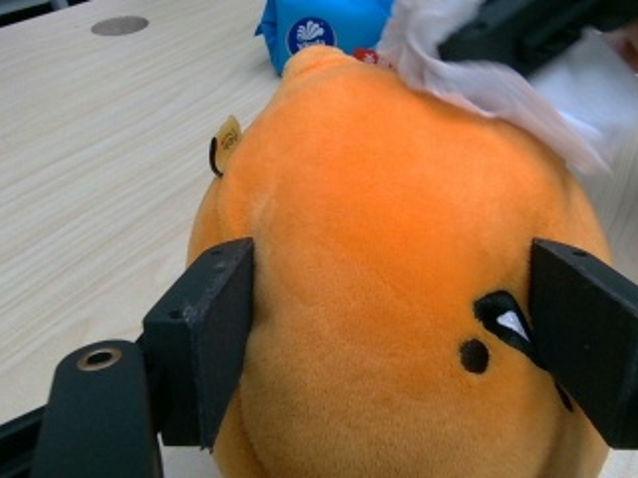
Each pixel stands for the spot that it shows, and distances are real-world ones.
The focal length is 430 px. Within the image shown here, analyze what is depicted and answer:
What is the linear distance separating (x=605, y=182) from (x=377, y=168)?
208 millimetres

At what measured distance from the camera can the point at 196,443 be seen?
0.223ft

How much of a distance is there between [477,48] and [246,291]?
0.273 ft

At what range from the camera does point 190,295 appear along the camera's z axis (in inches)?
2.77

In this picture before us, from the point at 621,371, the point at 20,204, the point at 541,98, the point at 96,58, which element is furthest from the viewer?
the point at 96,58

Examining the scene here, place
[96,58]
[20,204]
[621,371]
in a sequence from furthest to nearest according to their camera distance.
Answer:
1. [96,58]
2. [20,204]
3. [621,371]

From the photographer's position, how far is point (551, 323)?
0.262ft

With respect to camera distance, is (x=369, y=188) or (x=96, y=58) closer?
(x=369, y=188)

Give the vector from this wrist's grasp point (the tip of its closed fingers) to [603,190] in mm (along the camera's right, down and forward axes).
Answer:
(138, -35, 114)

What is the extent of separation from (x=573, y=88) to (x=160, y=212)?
19.2cm

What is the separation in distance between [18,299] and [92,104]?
16.9 centimetres

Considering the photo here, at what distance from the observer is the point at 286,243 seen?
0.285ft

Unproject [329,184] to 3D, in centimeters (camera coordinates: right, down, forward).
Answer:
(0.2, -1.1, 8.7)

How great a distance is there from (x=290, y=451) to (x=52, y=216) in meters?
0.206

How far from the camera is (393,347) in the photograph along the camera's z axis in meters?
0.078

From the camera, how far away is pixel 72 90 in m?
0.326

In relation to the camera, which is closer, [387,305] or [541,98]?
[387,305]

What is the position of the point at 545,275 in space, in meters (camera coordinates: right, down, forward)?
(0.045, 0.007, 0.082)

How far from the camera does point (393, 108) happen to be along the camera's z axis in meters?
0.110

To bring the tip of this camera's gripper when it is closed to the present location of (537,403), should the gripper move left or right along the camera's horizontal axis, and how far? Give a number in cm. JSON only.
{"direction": "right", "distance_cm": 2.3}

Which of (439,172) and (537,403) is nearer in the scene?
(537,403)

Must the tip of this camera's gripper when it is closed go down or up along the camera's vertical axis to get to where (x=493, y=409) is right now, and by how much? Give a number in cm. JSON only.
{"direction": "down", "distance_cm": 2.4}

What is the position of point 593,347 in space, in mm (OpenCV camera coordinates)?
(46, 18, 69)

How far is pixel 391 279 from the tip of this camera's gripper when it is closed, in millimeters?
32

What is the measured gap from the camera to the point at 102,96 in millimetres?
319

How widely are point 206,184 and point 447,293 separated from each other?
0.189 m

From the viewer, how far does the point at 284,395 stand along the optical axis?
8.0cm
